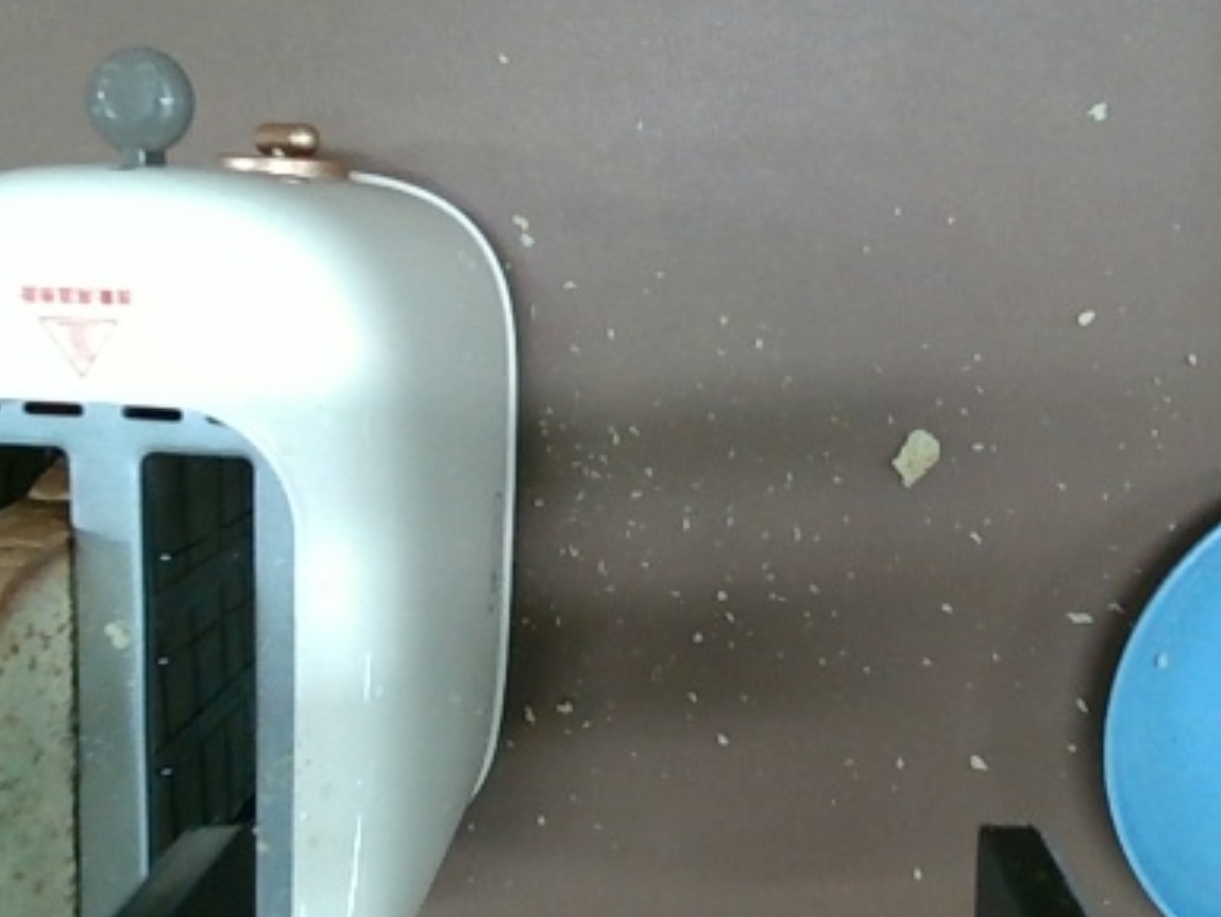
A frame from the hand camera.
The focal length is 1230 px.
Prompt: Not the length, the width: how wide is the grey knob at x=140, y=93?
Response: Approx. 2 centimeters

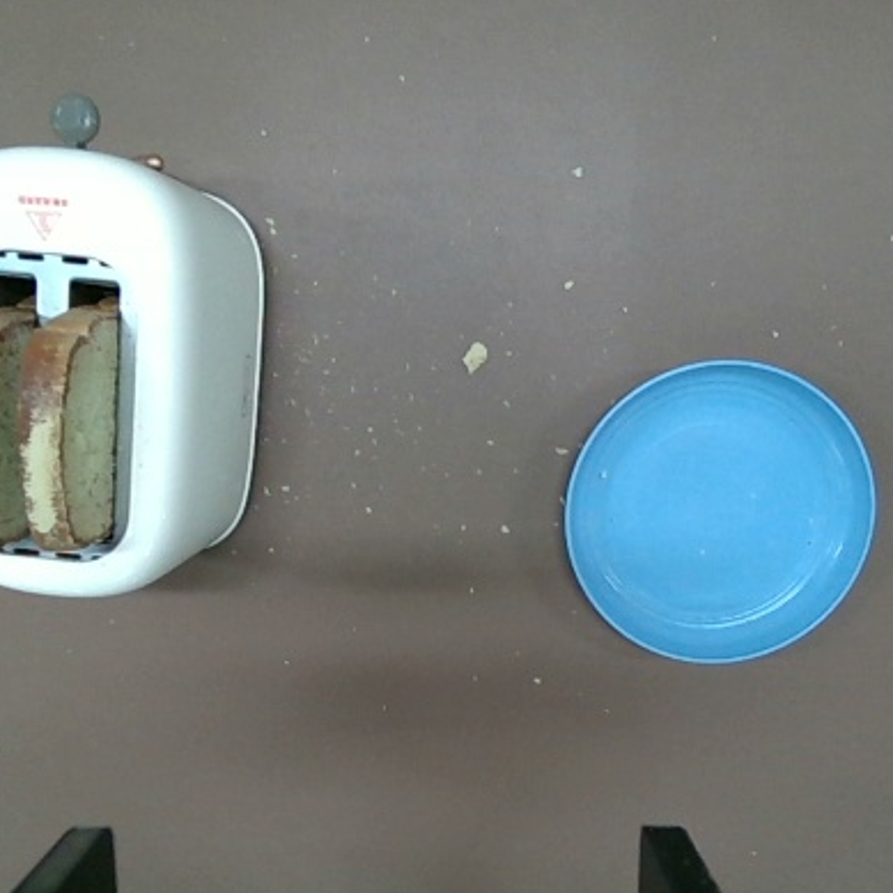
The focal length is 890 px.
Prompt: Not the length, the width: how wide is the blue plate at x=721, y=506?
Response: Approx. 20 centimeters

